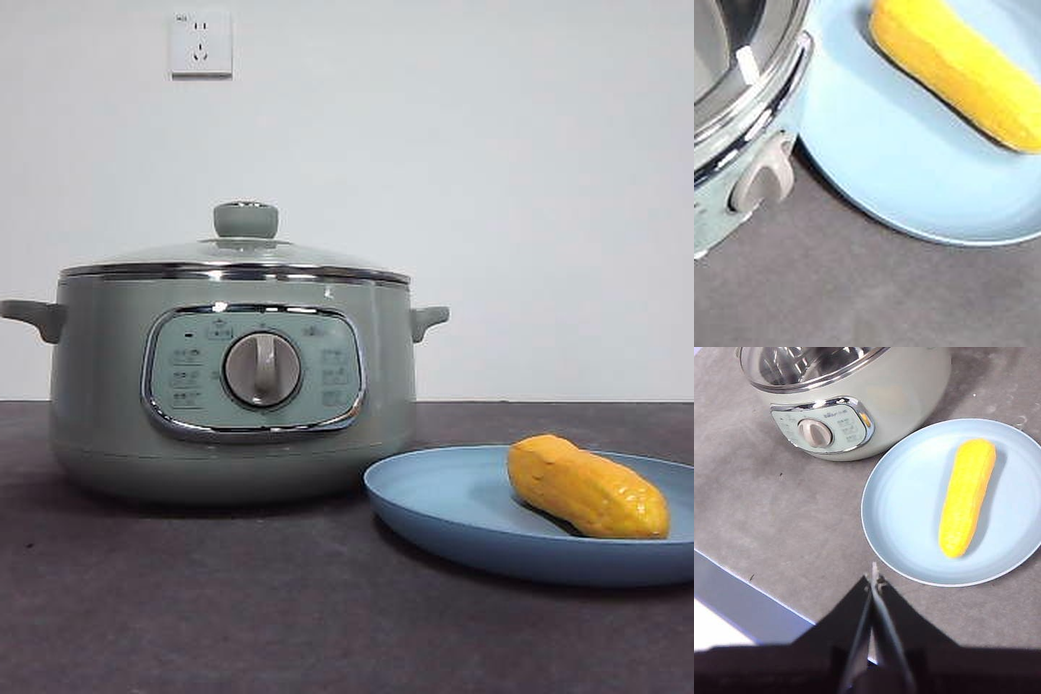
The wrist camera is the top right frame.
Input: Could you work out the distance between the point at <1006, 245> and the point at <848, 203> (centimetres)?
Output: 9.2
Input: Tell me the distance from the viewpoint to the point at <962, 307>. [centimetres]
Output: 42.7
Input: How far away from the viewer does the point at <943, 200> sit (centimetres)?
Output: 44.8
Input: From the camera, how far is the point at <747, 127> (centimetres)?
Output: 30.1
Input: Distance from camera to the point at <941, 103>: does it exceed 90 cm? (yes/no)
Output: No
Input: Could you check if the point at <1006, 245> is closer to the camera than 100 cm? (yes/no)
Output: Yes
